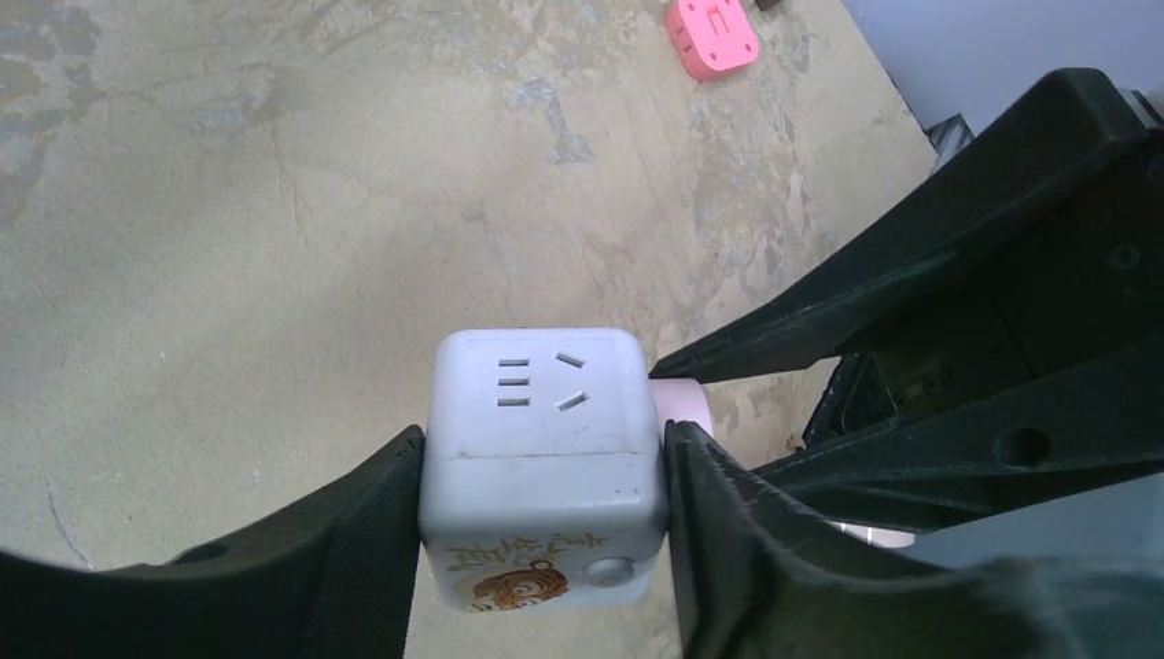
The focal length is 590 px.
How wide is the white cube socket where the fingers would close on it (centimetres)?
~5.3 cm.
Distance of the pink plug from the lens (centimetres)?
~40.2 cm.
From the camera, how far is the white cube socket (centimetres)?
~12.7 cm.
